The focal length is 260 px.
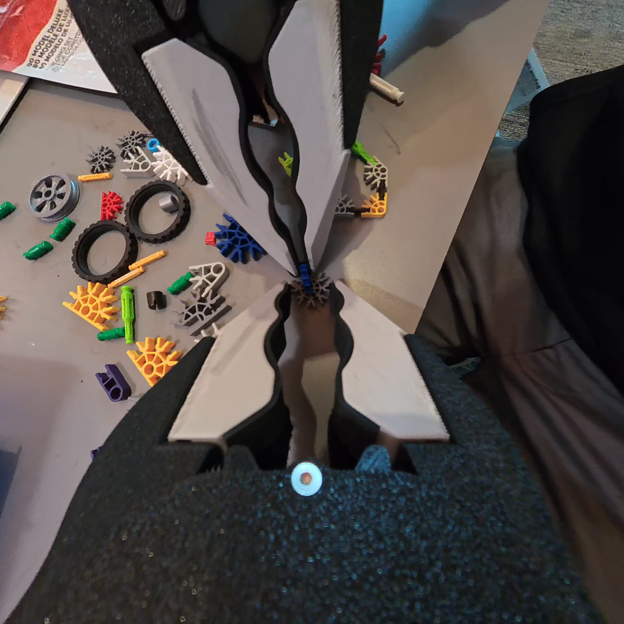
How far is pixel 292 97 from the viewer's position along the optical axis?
92 mm

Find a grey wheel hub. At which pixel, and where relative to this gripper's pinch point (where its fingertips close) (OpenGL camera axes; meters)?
(50, 199), offset (-0.190, 0.066, -0.038)

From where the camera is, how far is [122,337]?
0.166 meters

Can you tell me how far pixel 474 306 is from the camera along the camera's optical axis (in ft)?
0.816

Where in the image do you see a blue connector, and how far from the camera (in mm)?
(240, 241), 161 mm

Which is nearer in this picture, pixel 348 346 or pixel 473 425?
pixel 473 425

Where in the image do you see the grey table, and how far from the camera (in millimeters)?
(422,202), 156 millimeters

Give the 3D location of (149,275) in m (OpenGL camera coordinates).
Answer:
(-0.107, 0.024, -0.172)

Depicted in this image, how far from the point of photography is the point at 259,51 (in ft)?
0.339

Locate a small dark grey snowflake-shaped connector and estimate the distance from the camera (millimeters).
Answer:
[315, 294], 151 millimeters

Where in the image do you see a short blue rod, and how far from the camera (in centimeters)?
(305,275), 14.5 centimeters

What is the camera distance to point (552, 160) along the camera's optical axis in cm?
21.1

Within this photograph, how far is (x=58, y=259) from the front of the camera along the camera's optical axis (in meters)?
0.185

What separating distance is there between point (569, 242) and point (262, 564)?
26.5cm

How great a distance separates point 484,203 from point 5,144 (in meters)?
0.421

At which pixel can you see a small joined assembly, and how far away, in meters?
[376,206], 0.157 meters

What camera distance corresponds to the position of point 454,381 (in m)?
0.077

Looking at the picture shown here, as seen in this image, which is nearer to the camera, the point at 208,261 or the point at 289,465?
the point at 289,465

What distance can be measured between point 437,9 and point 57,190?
302mm

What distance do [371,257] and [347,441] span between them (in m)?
0.107

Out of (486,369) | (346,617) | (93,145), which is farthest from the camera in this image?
(486,369)

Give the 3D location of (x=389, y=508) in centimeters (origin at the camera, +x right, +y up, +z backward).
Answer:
(1.4, -3.5, -4.7)

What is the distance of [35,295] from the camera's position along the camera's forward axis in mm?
182
